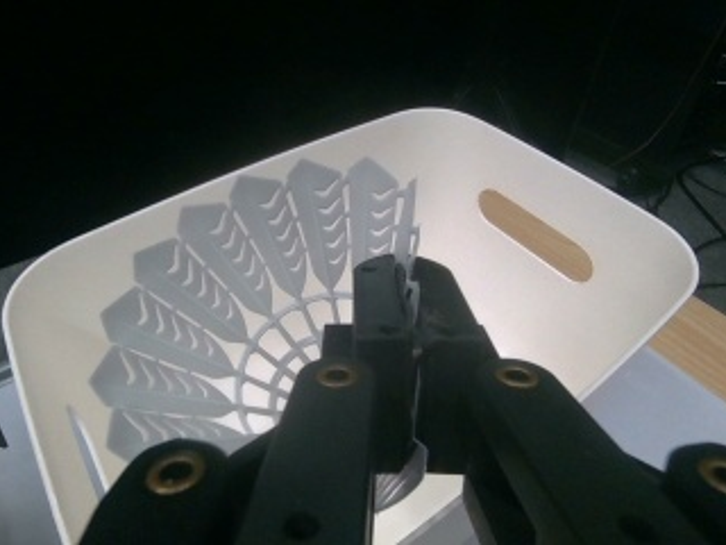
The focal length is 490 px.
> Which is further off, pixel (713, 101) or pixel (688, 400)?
pixel (713, 101)
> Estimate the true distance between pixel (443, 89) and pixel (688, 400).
around 127.5 cm
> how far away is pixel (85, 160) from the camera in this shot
around 103.5 cm
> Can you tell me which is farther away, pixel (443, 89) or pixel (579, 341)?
pixel (443, 89)
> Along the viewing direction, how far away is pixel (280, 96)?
around 119.2 cm
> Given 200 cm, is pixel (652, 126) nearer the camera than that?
yes
